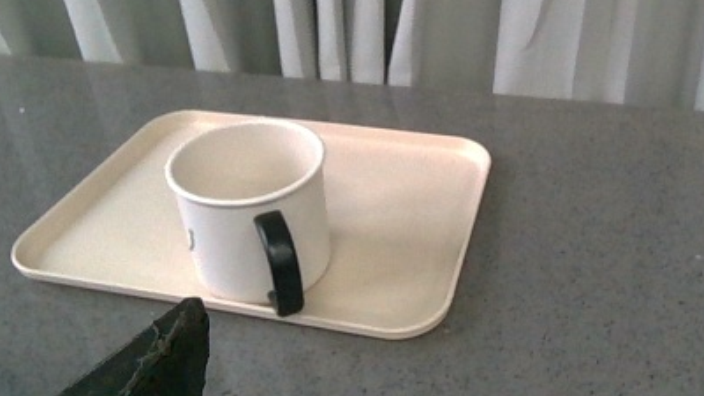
Laterally, the mug lies away from the gripper tips by 14.1 centimeters to the left.
Depth-wise, along the approach, the mug lies in front of the fingers by 33.2 centimeters.
